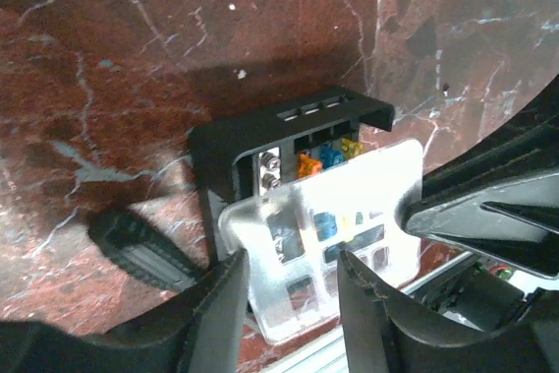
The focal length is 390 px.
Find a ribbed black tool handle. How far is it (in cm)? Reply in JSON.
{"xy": [123, 235], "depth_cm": 13.8}
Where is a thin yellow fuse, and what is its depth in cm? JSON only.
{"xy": [348, 146], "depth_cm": 17.5}
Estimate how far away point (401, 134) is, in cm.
24.7
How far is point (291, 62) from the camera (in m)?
0.167
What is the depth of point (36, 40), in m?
0.108
